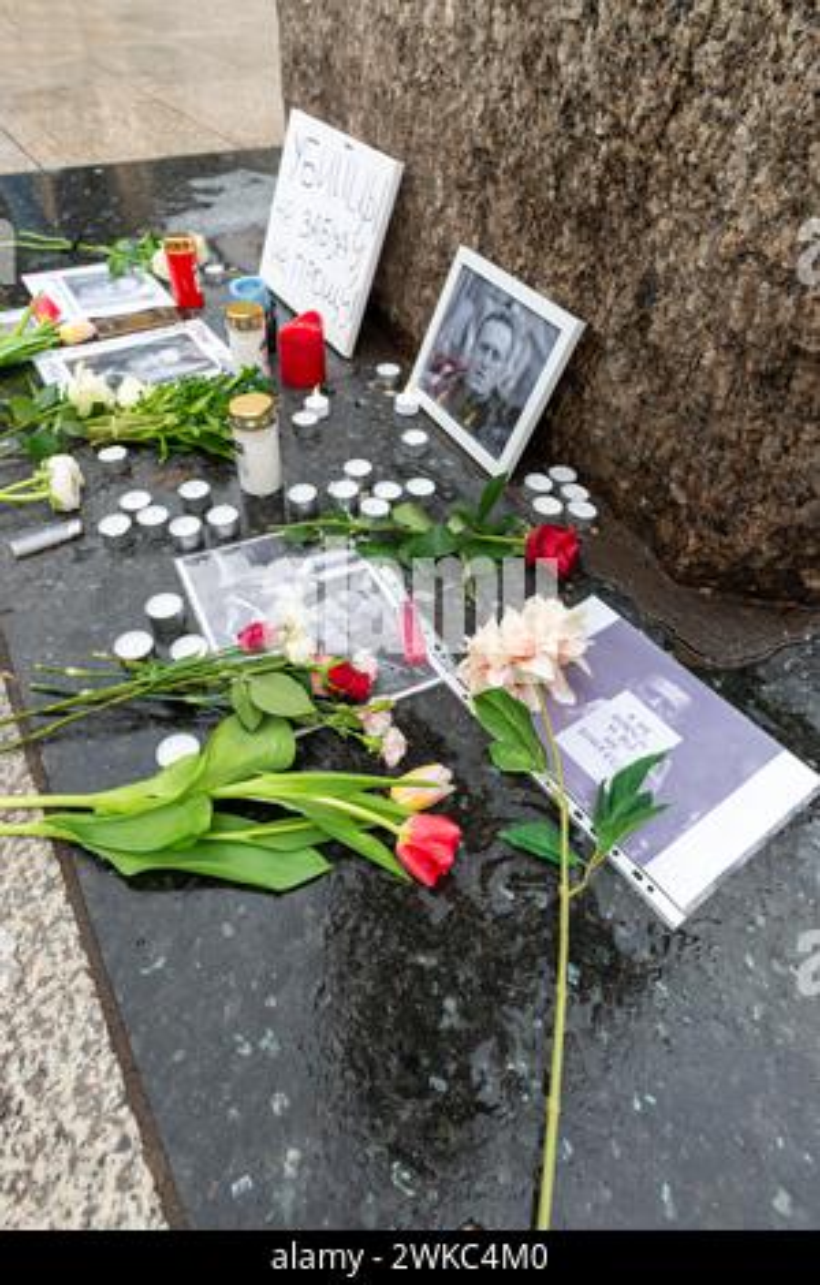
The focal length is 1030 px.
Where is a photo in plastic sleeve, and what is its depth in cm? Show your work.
Position in the image: (304, 602)
Edge pixels: (179, 559), (438, 676)
Span in the image = sqrt((438 - 179)**2 + (676 - 559)**2) = 284 px
Actual span ~ 25.8 cm
Distance from the camera = focal length * actual span / span in the image = 1030 * 25.8 / 284 = 93.6 cm
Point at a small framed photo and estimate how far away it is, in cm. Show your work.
Position in the image: (490, 359)
Edge pixels: (487, 471), (496, 269)
Span in the image = sqrt((496 - 487)**2 + (471 - 269)**2) = 202 px
Actual span ~ 21.2 cm
Distance from the camera = focal length * actual span / span in the image = 1030 * 21.2 / 202 = 108.1 cm
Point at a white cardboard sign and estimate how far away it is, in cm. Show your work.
Position in the image: (329, 225)
Edge pixels: (329, 127), (329, 343)
Span in the image = 343 - 127 = 216 px
Actual span ~ 27.3 cm
Distance from the camera = focal length * actual span / span in the image = 1030 * 27.3 / 216 = 130.2 cm
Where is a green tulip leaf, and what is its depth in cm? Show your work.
Position in the image: (225, 862)
Edge pixels: (88, 848), (332, 868)
Span in the image = sqrt((332 - 88)**2 + (868 - 848)**2) = 245 px
Actual span ~ 17.2 cm
Distance from the camera = focal length * actual span / span in the image = 1030 * 17.2 / 245 = 72.3 cm
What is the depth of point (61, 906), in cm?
72.9
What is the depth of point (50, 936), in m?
0.72
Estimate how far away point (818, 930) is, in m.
0.72
